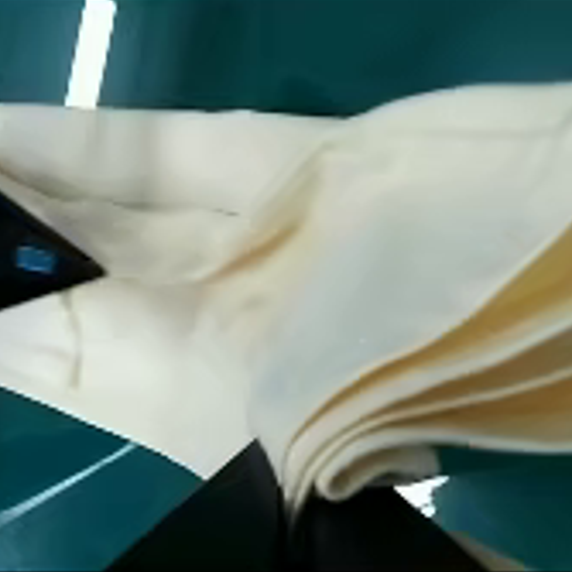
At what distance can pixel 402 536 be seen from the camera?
0.372 ft

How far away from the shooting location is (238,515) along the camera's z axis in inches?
4.67

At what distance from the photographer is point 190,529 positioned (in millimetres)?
113

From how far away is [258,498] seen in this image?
12.6 centimetres

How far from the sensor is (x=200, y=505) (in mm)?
121

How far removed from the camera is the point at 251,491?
128 millimetres
